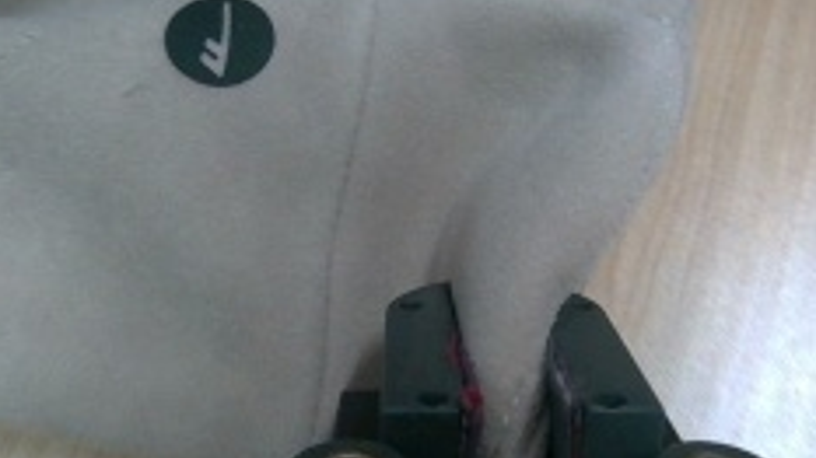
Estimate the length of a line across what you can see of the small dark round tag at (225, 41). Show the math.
Physical span ≈ 2.0 cm
Opposite edges: (166, 41), (274, 41)
Span in the image = 274 − 166 = 108 px
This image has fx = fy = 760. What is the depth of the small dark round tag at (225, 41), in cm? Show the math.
Depth = focal length × physical span ÷ span in the image = 760 × 2.0 ÷ 108 = 14.1 cm
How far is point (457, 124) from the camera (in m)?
0.127
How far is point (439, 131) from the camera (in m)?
0.127
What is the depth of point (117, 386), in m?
0.113
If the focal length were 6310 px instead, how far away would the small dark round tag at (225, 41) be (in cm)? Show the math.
Depth = focal length × physical span ÷ span in the image = 6310 × 2.0 ÷ 108 = 116.9 cm
